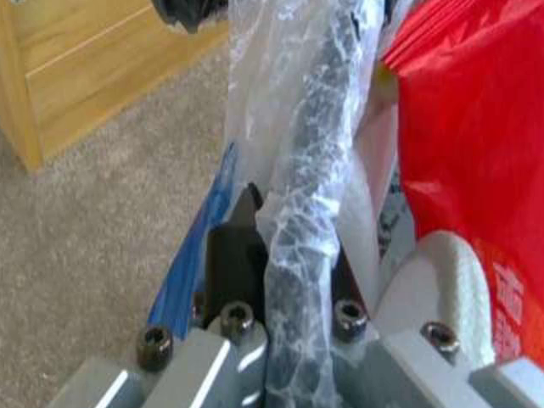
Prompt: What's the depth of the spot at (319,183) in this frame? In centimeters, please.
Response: approximately 11.4 cm

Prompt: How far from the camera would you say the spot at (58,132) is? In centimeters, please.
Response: approximately 37.9 cm

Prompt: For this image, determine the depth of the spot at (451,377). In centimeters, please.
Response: approximately 8.1 cm

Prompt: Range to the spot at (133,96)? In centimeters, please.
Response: approximately 43.9 cm

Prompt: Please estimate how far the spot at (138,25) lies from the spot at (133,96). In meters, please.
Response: approximately 0.069 m

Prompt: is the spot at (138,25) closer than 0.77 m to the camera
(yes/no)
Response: yes

